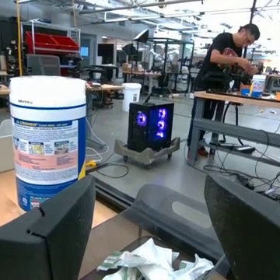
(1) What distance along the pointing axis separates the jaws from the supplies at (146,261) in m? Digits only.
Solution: 0.12
